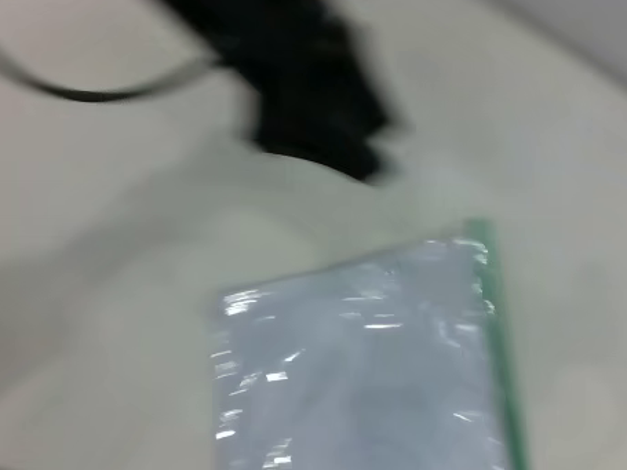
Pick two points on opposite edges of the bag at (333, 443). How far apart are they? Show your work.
True size ≈ 23.1 cm
Edges: (216, 453), (516, 430)
Size in the image = √((516 - 216)² + (453 - 430)²) = 301 px
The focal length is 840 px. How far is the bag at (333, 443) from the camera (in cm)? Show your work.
Depth = focal length · true size / size in the image = 840 · 23.1 / 301 = 64.5 cm
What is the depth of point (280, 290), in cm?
69.9
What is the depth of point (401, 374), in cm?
65.3
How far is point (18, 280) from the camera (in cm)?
75.5
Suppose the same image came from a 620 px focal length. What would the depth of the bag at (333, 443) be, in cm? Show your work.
Depth = focal length · true size / size in the image = 620 · 23.1 / 301 = 47.6 cm
